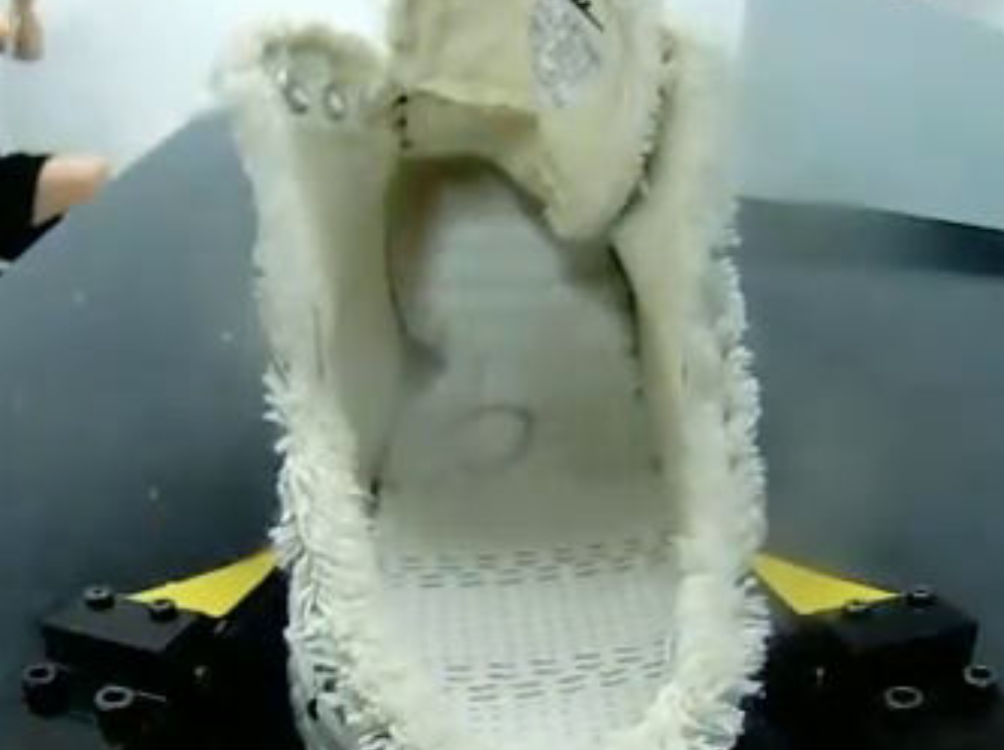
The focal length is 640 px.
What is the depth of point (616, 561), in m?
0.104
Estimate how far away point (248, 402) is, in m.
0.168
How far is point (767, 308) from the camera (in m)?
0.235
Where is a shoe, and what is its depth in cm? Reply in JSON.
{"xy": [514, 384], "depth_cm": 13.8}
